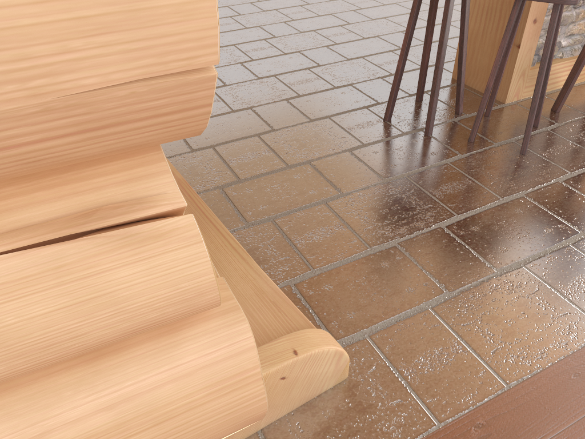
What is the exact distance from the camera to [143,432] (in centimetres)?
81

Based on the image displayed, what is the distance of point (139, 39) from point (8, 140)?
17cm

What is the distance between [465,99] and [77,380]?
3.37 m

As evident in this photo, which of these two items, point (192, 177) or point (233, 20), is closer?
point (192, 177)

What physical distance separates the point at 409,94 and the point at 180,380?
3221mm

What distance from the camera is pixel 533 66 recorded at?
3493mm

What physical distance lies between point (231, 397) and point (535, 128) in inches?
118

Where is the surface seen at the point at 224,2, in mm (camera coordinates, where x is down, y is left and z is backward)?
(-2431, 757, -5665)

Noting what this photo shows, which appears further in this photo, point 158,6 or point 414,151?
point 414,151

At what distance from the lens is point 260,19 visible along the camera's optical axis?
16.9 feet

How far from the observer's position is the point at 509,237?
2.36 meters

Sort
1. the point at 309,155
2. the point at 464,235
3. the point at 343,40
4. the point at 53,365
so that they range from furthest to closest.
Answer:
the point at 343,40, the point at 309,155, the point at 464,235, the point at 53,365

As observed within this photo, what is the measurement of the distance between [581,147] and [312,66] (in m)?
2.07

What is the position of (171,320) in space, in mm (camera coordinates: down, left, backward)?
(151, 181, -760)

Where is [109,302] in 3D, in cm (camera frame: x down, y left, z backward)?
(11, 25, -68)

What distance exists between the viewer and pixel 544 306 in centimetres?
202

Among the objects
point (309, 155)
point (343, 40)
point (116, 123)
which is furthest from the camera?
point (343, 40)

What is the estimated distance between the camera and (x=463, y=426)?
1.62m

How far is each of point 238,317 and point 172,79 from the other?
0.45 meters

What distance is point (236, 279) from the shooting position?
1.88 meters

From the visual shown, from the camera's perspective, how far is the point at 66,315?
660 millimetres

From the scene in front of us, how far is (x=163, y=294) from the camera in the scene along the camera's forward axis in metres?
0.71

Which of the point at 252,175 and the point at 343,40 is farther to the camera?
the point at 343,40
